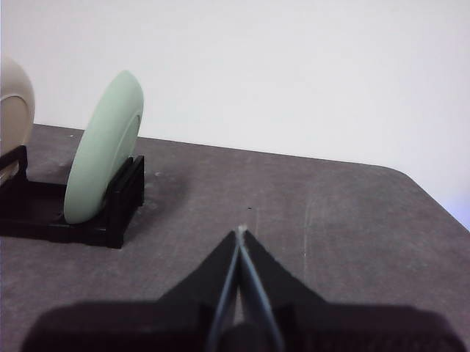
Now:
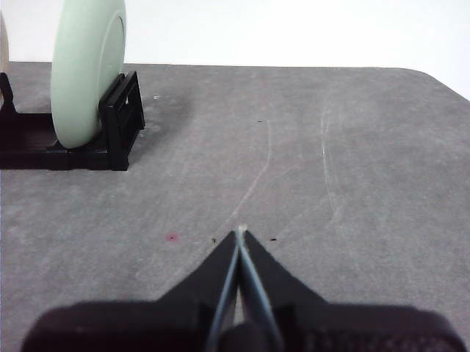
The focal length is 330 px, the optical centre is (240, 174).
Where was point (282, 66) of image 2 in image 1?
[275, 153]
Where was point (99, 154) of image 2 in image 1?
[98, 231]
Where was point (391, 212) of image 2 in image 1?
hidden
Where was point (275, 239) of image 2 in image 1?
hidden
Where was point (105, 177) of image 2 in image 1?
[100, 254]
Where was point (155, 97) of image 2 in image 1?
[156, 174]
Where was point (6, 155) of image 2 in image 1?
[12, 223]
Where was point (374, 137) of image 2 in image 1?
[352, 236]
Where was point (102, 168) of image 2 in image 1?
[98, 244]
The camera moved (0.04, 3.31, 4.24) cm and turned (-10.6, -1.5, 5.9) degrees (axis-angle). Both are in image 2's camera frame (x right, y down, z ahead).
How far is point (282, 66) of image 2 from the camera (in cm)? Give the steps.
In image 1: (275, 153)
Lens distortion: small
With the camera's turn undone = (275, 153) rotated by (10.6, 1.5, -5.9) degrees = (279, 86)
Parallax in y = 86 - 66 = 20 px
Pixels from centre = 86 - 174 = -88 px
Depth = (focal length * move down - pixels from centre * move ahead) / parallax = (330 * 3.31 - (-88) * 4.24) / 20 = (1092.3 - (-373.12)) / 20 = 1465.42 / 20 = 73.3 cm
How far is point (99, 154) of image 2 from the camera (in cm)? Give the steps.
In image 1: (98, 231)
Lens distortion: small
With the camera's turn undone = (98, 231) rotated by (10.6, 1.5, -5.9) degrees = (114, 183)
Parallax in y = 183 - 154 = 29 px
Pixels from centre = 183 - 174 = 9 px
Depth = (focal length * move down - pixels from centre * move ahead) / parallax = (330 * 3.31 - 9 * 4.24) / 29 = (1092.3 - 38.16) / 29 = 1054.14 / 29 = 36.3 cm
